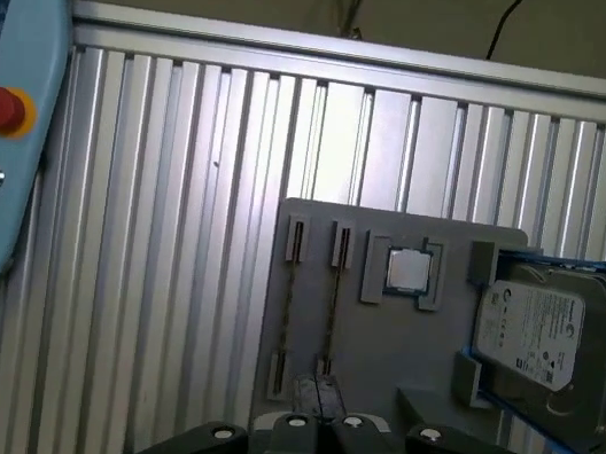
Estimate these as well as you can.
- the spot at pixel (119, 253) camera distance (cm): 36.4
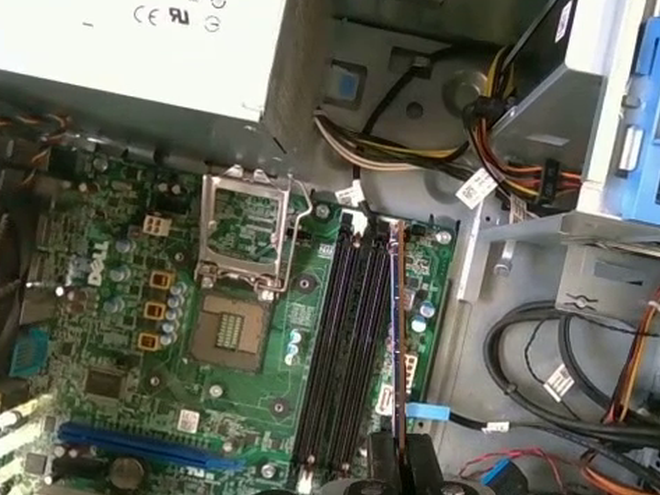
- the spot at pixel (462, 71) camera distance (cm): 33.2
